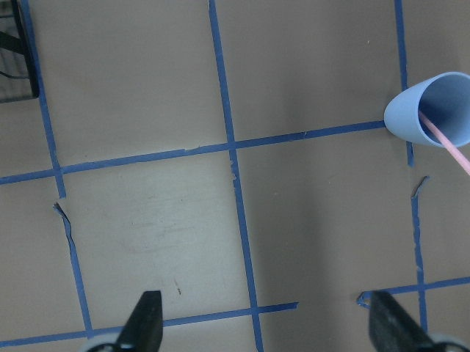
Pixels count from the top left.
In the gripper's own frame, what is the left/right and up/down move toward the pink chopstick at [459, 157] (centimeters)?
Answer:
You'd move 21.5 centimeters right and 5.8 centimeters up.
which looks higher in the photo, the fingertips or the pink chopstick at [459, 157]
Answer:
In the photo, the pink chopstick at [459, 157] appears higher than the fingertips.
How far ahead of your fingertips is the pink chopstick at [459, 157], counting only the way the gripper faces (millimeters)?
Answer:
Roughly 193 millimeters ahead of the tips.
